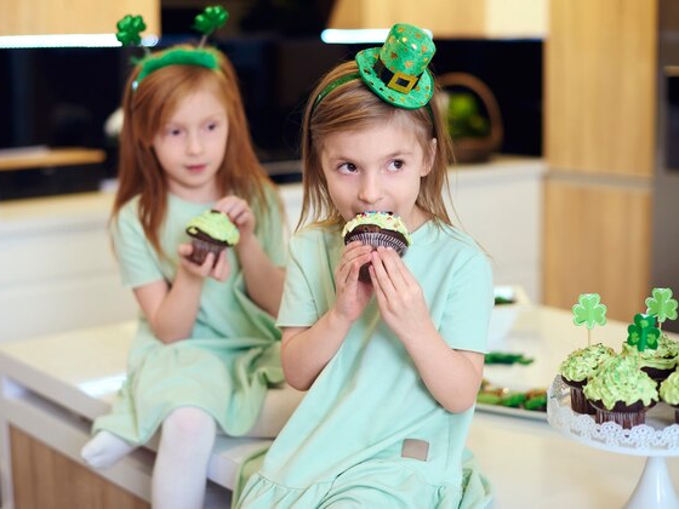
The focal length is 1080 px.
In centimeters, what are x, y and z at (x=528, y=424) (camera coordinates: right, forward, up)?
(29, 166, -26)

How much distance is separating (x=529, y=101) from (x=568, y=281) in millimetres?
761

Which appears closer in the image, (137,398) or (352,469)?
(352,469)

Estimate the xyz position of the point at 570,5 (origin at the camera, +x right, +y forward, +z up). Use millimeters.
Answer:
(772, 3610, 833)

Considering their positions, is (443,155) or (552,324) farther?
(552,324)

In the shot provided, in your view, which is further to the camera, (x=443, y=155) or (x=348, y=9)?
(x=348, y=9)

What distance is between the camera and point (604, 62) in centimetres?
352

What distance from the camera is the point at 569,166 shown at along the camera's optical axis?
3737 mm

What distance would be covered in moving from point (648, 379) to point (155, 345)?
893 millimetres

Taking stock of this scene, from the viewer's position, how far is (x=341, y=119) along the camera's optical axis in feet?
4.42

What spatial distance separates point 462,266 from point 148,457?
2.22ft

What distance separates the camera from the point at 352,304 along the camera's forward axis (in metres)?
1.34

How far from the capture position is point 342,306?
134cm

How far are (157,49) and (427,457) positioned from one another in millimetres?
2448

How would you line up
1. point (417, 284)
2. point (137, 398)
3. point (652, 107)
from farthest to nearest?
point (652, 107)
point (137, 398)
point (417, 284)

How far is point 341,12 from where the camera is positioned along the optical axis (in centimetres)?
360

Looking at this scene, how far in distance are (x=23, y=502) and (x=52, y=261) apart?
1.00 meters

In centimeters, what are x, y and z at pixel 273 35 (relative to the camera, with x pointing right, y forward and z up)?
(-22, 351, 71)

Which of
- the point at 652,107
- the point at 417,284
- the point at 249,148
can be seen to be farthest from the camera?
the point at 652,107

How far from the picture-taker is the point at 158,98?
5.94ft

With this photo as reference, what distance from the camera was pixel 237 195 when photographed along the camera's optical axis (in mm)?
1916

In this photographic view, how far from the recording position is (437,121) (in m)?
1.42

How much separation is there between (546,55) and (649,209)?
2.24ft
